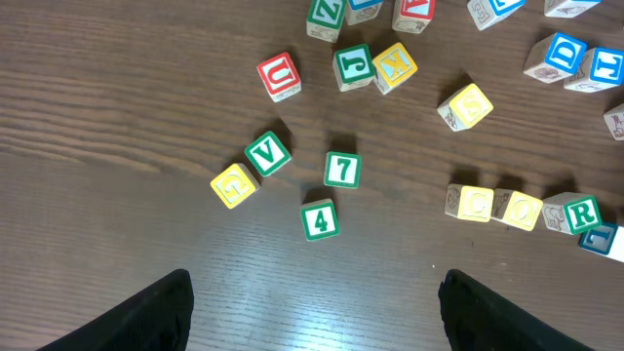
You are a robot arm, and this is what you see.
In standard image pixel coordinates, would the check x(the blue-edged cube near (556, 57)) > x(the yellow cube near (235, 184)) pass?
yes
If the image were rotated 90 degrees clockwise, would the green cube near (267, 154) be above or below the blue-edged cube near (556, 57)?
above
